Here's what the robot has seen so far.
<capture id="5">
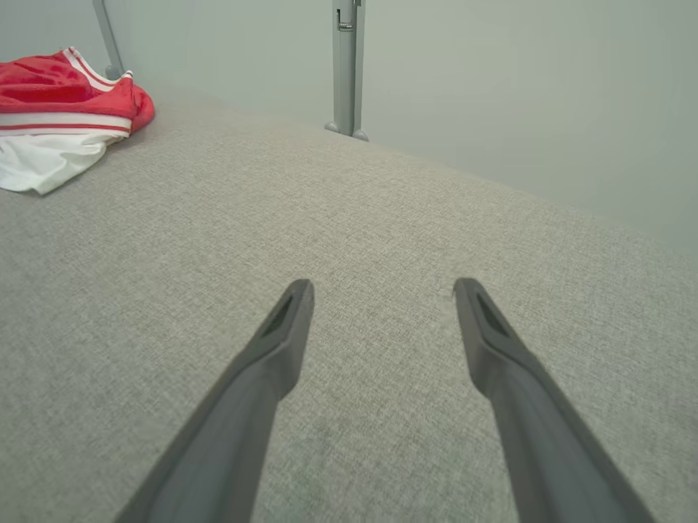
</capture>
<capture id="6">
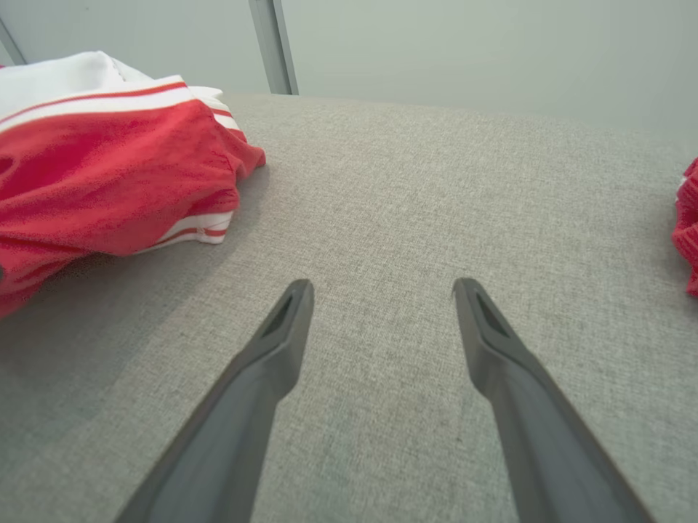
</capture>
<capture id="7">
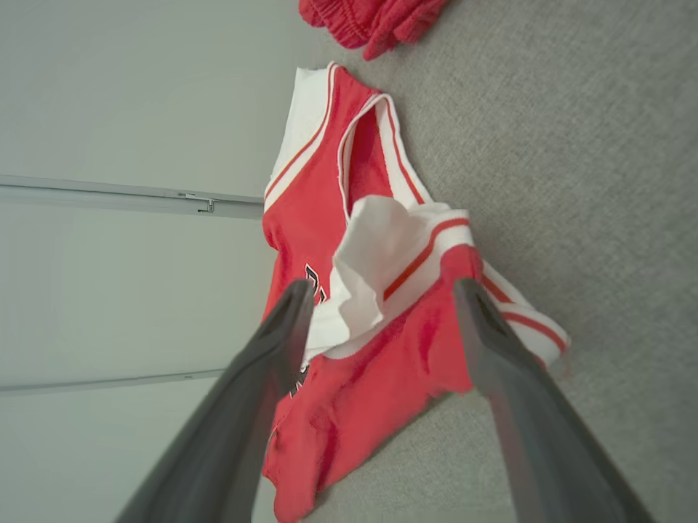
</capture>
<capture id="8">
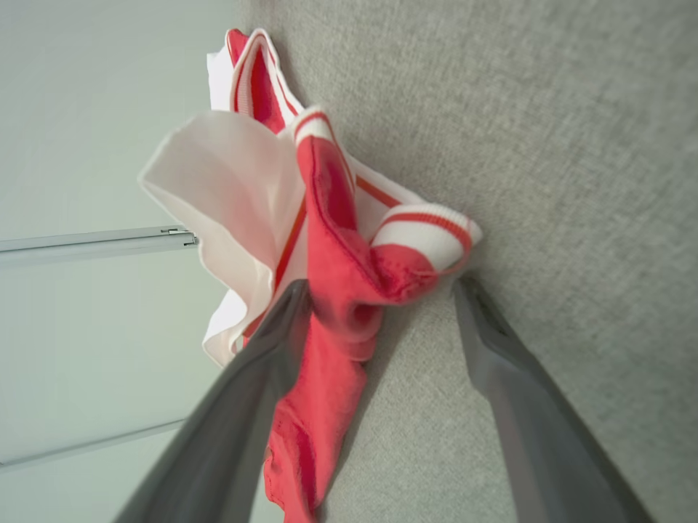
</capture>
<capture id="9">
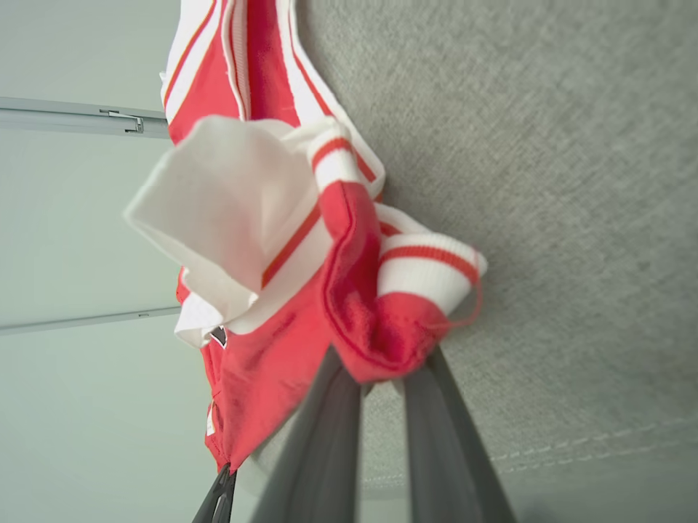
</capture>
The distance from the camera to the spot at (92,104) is 0.70m.
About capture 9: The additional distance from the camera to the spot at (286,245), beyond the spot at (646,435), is 0.04m.
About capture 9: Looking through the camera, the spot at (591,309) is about 0.07m away.
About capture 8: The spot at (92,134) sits 0.62m from the camera.
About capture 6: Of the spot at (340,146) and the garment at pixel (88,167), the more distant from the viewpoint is the spot at (340,146).
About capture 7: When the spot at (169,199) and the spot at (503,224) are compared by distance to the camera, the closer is the spot at (503,224).
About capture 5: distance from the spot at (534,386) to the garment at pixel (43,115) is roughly 0.38m
